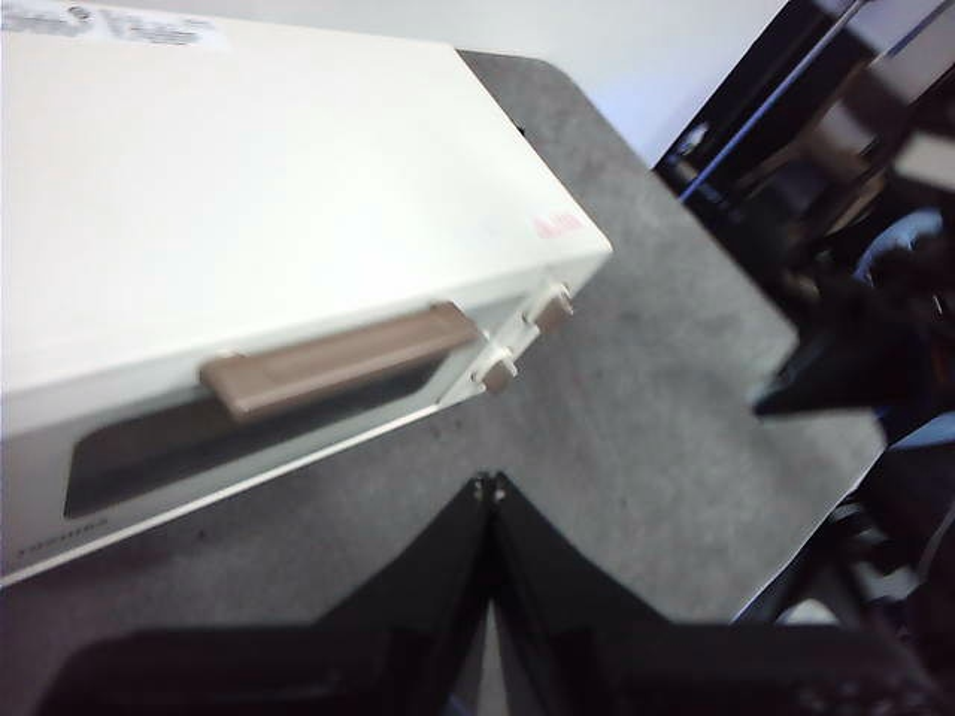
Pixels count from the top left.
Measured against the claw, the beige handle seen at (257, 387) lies left.
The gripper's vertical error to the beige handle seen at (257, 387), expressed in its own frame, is 0.03 m down.
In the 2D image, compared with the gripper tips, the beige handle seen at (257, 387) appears higher.
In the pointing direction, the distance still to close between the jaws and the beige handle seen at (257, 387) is 0.14 m.
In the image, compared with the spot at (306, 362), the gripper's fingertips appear lower.
